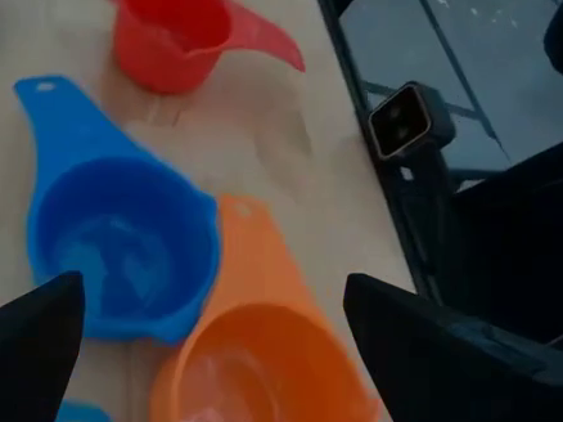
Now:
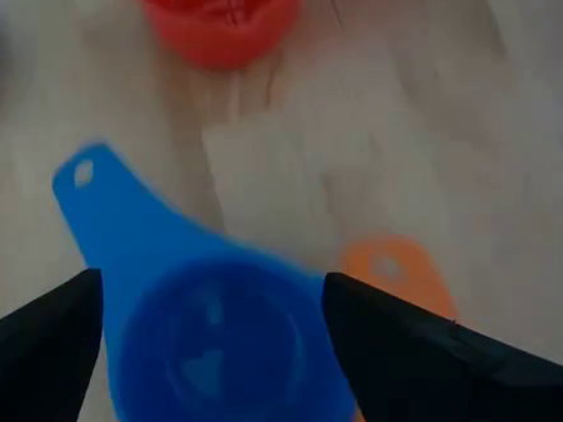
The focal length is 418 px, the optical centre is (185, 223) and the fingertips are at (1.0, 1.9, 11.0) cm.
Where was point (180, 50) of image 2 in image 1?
[123, 67]
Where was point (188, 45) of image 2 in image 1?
[137, 58]
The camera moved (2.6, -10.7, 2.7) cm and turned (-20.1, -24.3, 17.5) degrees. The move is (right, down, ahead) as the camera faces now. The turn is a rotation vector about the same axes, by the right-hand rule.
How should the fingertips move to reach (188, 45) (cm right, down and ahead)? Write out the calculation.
Match in image 1: (137, 58)
Lens distortion: small
Corrected for the turn = (137, 58) rotated by (20.1, 24.3, -17.5) degrees = (239, -153)
Disparity in y = -153 − 45 = -198 px
Pixels from centre = -153 − 223 = -376 px
Depth = (focal length × move down − pixels from centre × move ahead) / disparity = (418 × (-10.7) − (-376) × 2.7) / (-198) = (-4472.6 − (-1015.2)) / (-198) = -3457.4 / (-198) = 17.5 cm
Right of the camera = (x − centre x) × depth / focal length = (188 − 185) × 17.5 / 418 = 0.1 cm
Down from the camera = (y − centre y) × depth / focal length = (45 − 223) × 17.5 / 418 = -7.5 cm
Offset = (right, down, depth) − fingertips = (0.1, -7.5, 17.5) − (1.0, 1.9, 11.0) = (-0.9, -9.4, 6.5) cm
Between the fingers? no
